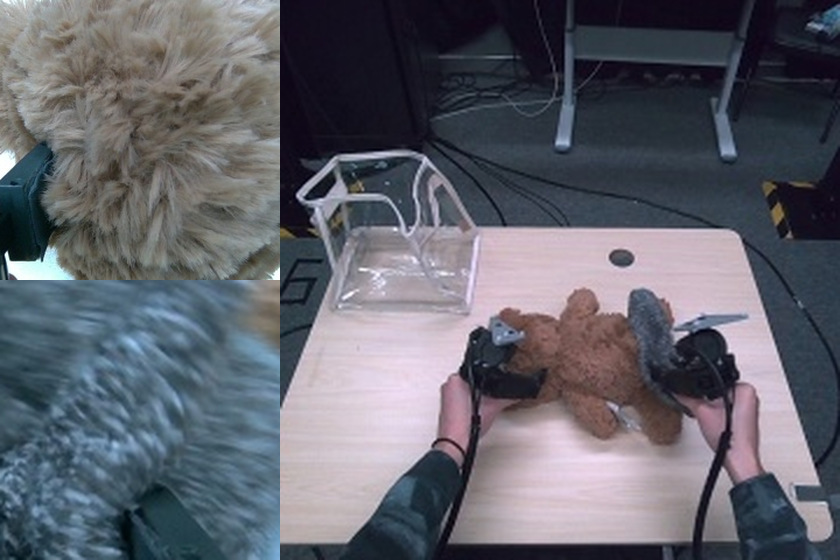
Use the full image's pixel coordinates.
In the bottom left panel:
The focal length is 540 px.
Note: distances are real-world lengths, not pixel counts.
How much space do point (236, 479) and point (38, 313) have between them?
53 mm

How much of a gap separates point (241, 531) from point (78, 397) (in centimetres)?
4.5

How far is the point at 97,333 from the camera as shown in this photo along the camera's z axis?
94 mm

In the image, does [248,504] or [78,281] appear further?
[248,504]

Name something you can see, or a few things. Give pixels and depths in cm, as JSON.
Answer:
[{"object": "grey cloth", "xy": [68, 409], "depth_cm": 9.4}]

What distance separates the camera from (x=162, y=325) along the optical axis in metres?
0.094

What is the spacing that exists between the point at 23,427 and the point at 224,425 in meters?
0.044

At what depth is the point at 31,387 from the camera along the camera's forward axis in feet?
0.308

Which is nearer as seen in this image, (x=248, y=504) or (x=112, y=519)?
(x=112, y=519)

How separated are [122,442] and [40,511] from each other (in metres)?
0.018

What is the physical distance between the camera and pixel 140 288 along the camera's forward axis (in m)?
0.094

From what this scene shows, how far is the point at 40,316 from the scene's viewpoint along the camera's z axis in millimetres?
92

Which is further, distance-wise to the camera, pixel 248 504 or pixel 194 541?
pixel 248 504

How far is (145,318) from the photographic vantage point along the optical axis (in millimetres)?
94

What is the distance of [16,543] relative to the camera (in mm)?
88

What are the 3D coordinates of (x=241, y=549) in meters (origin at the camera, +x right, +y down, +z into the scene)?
(0.020, 0.026, 0.113)

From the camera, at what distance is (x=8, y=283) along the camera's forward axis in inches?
3.59

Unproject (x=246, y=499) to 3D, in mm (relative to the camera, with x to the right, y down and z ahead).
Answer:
(21, 16, 117)
